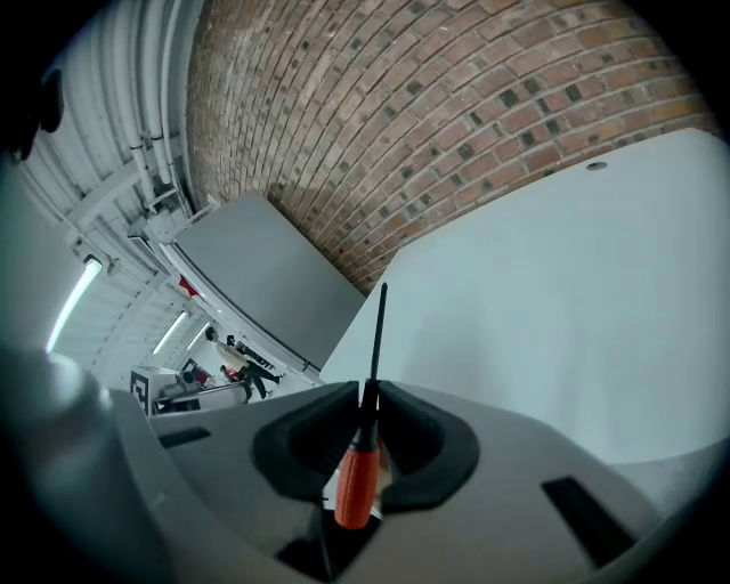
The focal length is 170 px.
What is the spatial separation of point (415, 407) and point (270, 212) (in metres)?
1.03

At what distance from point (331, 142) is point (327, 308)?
2.446ft

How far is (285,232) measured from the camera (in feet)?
2.70

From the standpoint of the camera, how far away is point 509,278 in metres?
0.24

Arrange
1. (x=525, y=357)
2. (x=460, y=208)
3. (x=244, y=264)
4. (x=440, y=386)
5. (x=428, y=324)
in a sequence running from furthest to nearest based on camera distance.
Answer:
1. (x=244, y=264)
2. (x=460, y=208)
3. (x=428, y=324)
4. (x=440, y=386)
5. (x=525, y=357)

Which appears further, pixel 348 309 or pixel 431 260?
pixel 348 309

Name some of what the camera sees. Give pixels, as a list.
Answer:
- screwdriver (355, 479)
- white table (570, 284)

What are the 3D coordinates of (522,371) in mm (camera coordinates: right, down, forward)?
(167, 81, 142)

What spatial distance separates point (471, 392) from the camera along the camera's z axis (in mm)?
171

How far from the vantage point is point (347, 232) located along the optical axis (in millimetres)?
825

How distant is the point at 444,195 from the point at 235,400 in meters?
0.72

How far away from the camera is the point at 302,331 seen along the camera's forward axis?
77.3 cm

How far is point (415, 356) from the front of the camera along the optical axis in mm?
279

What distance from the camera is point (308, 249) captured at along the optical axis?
887 mm

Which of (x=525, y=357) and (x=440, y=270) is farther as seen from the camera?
(x=440, y=270)

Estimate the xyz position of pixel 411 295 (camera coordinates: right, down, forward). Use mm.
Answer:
(106, -2, 424)

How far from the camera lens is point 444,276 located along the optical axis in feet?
1.24

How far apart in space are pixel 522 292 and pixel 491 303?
0.05 m
